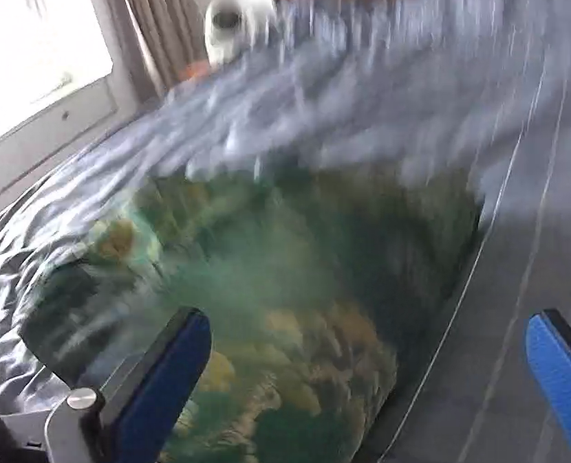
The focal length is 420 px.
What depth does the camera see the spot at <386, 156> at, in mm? About 600mm
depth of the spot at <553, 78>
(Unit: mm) About 680mm
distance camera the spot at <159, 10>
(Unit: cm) About 206.3cm
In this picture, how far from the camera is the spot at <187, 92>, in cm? About 122.1cm
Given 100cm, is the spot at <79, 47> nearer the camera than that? No
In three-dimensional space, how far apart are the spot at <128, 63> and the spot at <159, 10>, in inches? About 13.3in
